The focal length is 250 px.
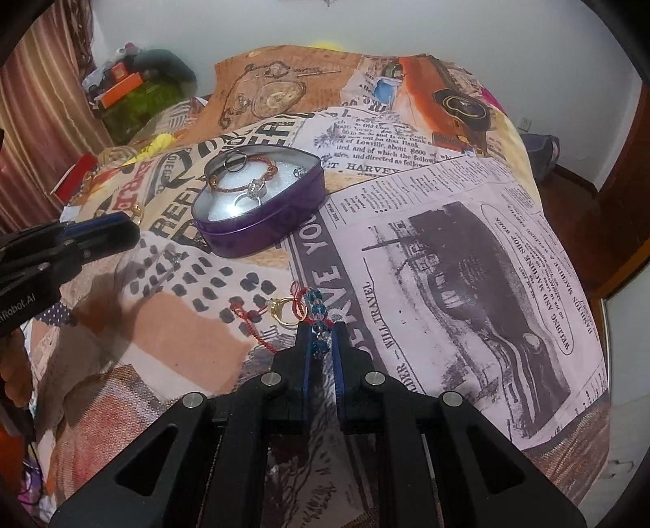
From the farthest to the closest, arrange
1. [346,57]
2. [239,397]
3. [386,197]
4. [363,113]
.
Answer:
[346,57]
[363,113]
[386,197]
[239,397]

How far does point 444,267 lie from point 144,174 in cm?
36.3

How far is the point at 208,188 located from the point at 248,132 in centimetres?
12.4

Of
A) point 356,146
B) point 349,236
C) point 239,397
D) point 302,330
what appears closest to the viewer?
point 239,397

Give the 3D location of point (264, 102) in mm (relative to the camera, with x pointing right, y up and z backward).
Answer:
(-119, 377, -470)

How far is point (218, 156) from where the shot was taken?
20.3 cm

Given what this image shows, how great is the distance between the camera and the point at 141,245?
17.1 cm

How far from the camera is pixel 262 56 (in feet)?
1.54

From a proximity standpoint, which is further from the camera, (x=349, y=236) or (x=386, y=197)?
(x=386, y=197)

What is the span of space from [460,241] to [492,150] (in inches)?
15.74

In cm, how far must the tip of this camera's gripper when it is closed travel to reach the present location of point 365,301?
3.2

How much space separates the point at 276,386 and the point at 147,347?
0.09 m

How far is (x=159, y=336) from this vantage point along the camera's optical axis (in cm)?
12.2

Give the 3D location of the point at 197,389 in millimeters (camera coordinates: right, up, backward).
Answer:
(-57, -58, -101)

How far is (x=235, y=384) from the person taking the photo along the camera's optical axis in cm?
10.3

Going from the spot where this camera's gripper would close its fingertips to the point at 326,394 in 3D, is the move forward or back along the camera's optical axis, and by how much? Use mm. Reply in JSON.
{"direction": "back", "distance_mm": 28}

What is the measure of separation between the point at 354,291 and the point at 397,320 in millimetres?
29

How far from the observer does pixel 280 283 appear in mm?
150

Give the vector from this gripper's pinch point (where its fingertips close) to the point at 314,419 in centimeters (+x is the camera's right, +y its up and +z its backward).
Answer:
(-0.2, -2.9, 3.5)

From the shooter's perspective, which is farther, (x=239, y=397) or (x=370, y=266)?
(x=370, y=266)

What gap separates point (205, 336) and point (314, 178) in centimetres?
12.6

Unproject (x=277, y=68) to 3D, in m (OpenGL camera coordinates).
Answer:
(-0.098, 0.497, -0.470)

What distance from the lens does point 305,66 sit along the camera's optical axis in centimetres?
46.8

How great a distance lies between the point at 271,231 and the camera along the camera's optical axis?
16.5 cm

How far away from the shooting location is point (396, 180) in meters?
0.20

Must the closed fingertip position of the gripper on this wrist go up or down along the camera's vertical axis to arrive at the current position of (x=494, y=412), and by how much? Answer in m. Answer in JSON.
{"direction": "down", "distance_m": 0.034}

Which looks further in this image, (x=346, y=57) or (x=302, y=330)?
(x=346, y=57)
